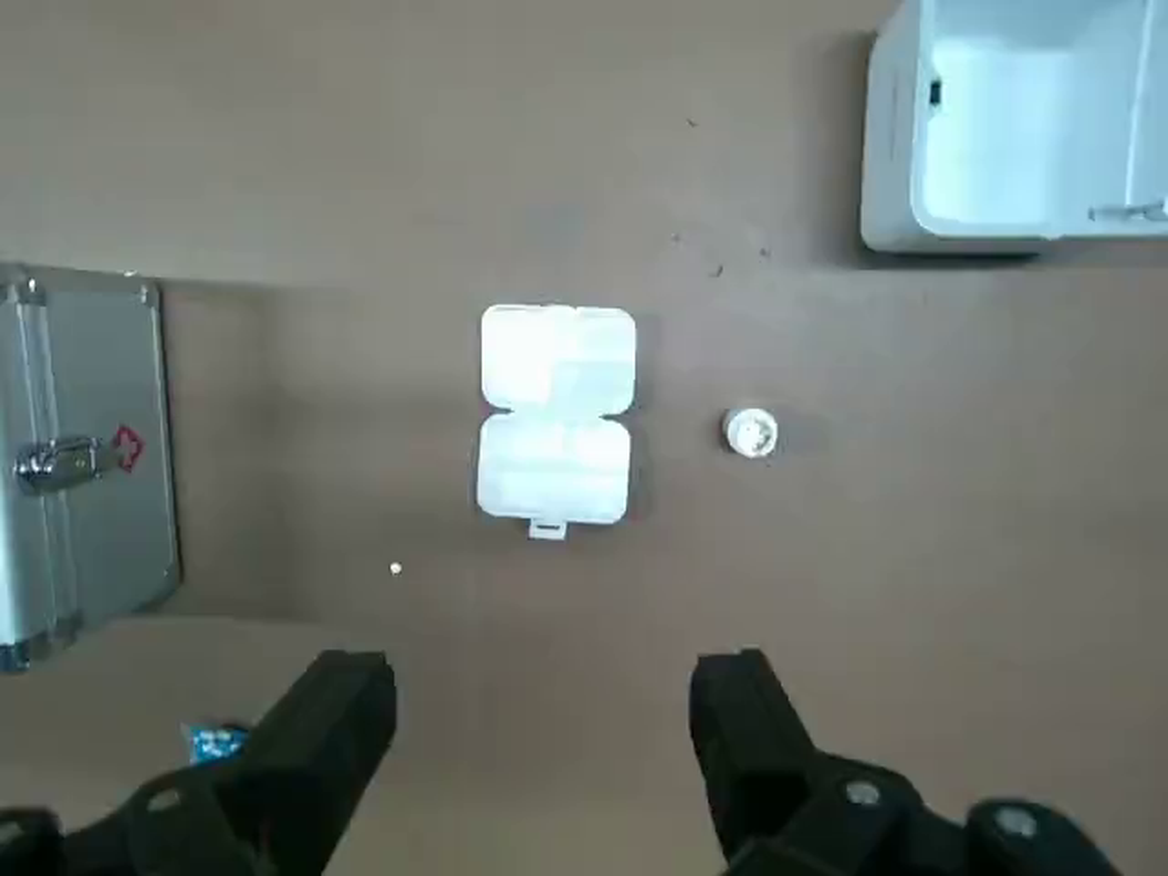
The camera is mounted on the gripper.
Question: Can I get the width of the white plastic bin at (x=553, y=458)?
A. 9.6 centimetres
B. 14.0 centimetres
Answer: A

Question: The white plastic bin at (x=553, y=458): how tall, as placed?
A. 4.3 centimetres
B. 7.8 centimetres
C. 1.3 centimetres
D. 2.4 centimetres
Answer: D

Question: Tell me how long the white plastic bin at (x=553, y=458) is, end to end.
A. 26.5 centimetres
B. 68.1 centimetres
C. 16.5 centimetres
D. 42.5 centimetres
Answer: C

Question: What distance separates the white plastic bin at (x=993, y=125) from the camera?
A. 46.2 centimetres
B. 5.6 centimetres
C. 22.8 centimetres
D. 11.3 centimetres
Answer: A

